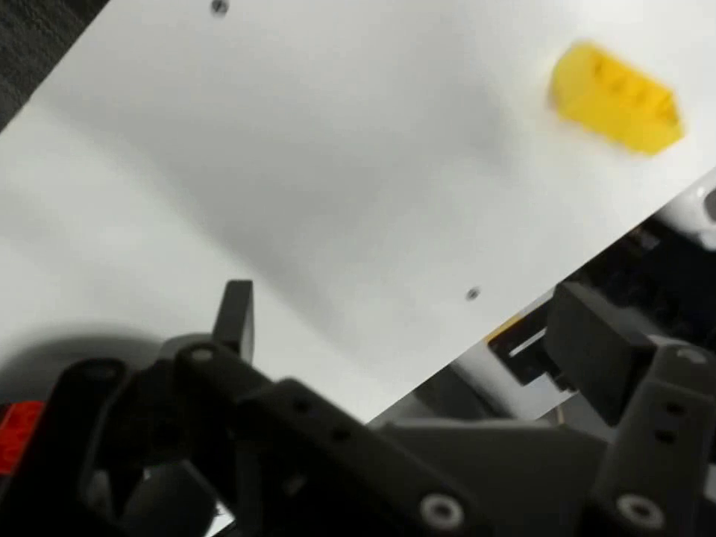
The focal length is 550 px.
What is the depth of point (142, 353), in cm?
33.6
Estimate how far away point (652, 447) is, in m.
0.081
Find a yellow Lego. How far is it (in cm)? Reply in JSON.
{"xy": [606, 95], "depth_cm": 26.7}
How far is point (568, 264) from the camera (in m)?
0.352
